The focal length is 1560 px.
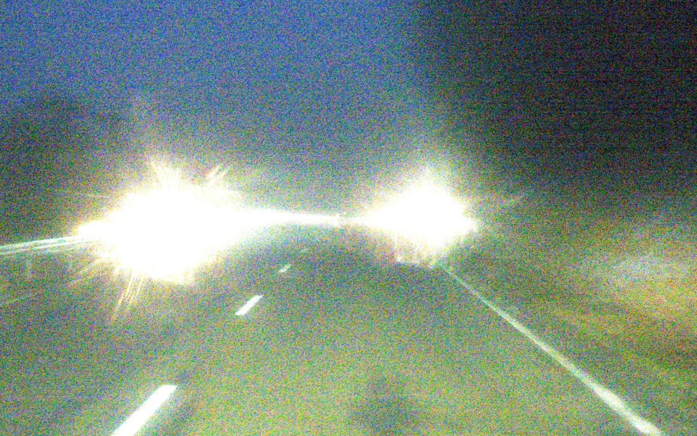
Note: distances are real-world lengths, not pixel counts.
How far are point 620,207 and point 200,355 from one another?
1901 centimetres

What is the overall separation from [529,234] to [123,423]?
3104cm

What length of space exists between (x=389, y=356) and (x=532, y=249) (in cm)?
2140

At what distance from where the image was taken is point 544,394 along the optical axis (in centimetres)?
1260

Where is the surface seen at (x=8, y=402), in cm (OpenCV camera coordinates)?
(-260, 140, 1197)

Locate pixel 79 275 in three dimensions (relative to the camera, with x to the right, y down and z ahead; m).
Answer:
(-5.07, 1.08, 29.47)

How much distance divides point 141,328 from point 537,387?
635 centimetres

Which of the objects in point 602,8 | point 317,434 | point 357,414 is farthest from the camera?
point 602,8

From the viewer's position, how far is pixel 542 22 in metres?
45.9

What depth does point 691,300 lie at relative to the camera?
1809 cm

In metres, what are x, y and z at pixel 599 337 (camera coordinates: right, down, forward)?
(2.61, 1.24, 16.20)

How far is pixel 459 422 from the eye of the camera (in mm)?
10622

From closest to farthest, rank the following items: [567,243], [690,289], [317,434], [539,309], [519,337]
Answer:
[317,434]
[519,337]
[690,289]
[539,309]
[567,243]

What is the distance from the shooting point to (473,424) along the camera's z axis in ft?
35.4

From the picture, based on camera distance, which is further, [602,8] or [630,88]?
[630,88]

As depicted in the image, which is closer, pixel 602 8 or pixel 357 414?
pixel 357 414

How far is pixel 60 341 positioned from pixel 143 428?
22.1 feet

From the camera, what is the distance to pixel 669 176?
3166 cm

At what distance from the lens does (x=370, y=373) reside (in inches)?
533

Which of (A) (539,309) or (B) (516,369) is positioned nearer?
(B) (516,369)

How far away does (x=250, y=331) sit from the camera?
17678 millimetres

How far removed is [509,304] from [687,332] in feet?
23.8

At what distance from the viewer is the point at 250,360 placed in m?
14.6
